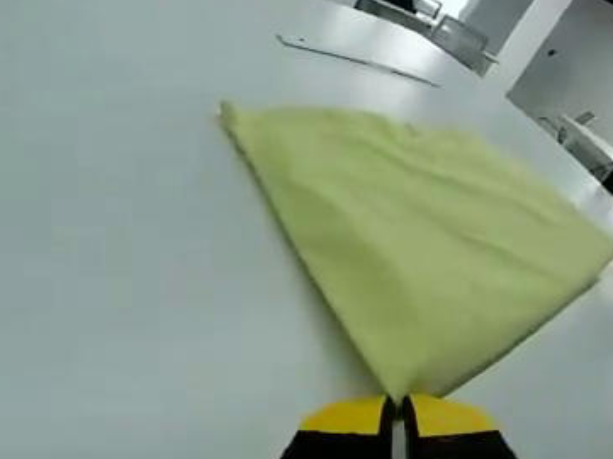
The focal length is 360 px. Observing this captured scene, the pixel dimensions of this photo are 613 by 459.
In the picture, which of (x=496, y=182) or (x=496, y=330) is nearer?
(x=496, y=330)

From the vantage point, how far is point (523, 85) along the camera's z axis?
399.5 cm

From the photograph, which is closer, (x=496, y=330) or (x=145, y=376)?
(x=145, y=376)

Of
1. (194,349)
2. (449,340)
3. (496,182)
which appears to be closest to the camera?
(194,349)

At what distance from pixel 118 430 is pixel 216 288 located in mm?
70

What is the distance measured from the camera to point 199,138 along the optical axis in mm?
214

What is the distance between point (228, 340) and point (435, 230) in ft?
0.46

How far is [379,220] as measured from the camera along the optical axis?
193mm

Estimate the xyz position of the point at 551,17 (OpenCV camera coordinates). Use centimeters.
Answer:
(274.3, -267.4, 302.4)

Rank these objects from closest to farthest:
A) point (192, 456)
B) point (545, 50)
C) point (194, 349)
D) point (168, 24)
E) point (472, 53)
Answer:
point (192, 456), point (194, 349), point (168, 24), point (472, 53), point (545, 50)

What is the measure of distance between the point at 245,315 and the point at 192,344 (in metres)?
0.03

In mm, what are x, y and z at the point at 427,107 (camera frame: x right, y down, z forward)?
(148, -158, 422)

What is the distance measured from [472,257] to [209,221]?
0.494 feet

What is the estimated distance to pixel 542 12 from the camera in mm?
2951

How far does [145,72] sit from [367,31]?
1.910 ft

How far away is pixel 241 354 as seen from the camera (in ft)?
0.41

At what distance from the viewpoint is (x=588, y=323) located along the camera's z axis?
0.20 m

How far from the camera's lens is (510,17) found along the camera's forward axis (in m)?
3.10

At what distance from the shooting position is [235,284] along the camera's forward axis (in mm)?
146

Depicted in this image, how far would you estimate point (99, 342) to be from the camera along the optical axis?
10.8 centimetres

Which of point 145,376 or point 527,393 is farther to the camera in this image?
point 527,393

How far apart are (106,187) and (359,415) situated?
0.503ft

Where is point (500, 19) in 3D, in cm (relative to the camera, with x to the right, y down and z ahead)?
(207.8, -252.2, 320.9)
